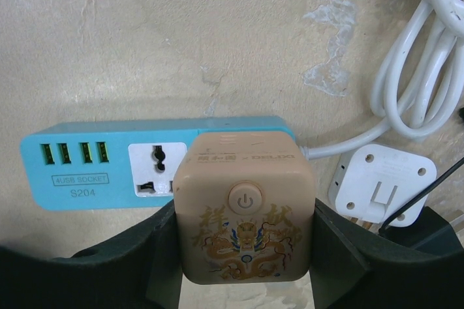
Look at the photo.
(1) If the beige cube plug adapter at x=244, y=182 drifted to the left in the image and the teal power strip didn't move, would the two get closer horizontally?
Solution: Yes
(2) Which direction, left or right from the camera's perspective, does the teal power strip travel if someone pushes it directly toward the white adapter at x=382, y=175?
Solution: Right
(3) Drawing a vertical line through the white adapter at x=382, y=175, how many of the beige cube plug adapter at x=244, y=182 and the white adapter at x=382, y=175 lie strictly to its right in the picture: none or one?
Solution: None
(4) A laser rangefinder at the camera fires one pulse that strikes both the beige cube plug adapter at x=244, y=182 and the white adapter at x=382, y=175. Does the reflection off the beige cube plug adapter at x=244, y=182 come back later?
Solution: No
